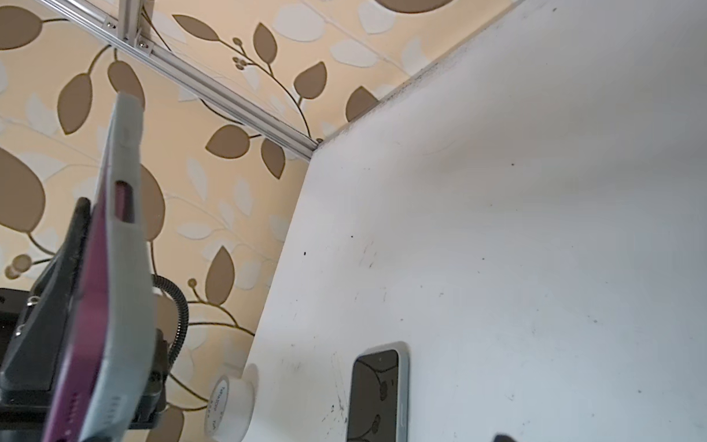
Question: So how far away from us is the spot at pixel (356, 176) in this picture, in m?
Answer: 0.623 meters.

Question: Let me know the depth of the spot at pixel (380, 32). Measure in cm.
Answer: 58.6 centimeters.

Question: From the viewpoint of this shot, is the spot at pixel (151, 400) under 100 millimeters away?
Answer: Nope.

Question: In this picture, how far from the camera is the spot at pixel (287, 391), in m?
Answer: 0.527 meters.

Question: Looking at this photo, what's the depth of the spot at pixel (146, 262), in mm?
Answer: 96 millimeters.

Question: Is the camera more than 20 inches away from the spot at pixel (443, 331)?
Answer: Nope.

